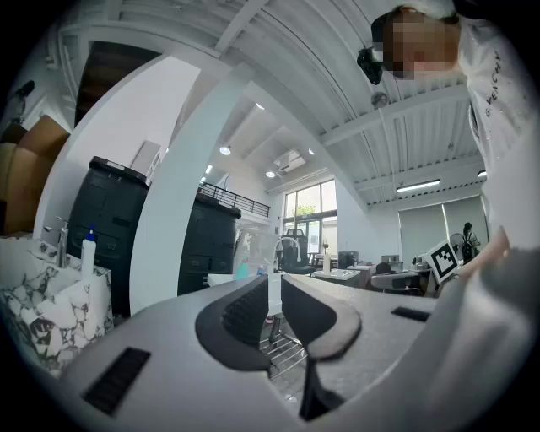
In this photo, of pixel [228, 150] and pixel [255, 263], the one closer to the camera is pixel [255, 263].
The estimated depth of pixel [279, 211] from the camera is 23.2 ft.
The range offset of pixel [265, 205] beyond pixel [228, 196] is 4.4 ft.
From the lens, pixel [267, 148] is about 18.0 ft away.
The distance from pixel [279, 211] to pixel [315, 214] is 6.7 ft.
